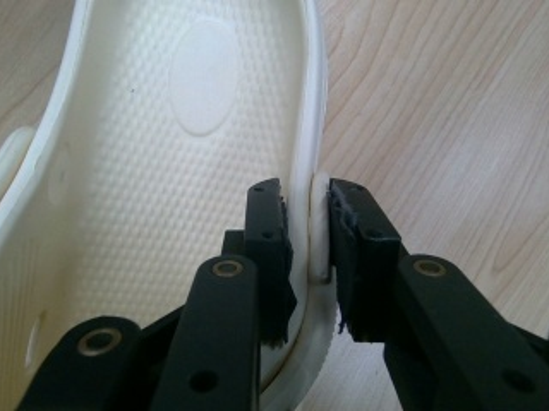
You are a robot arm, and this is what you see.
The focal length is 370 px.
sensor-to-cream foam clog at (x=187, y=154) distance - 6 inches
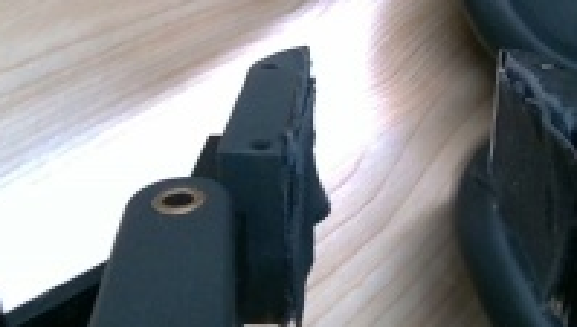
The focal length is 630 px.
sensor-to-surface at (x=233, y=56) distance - 8 inches
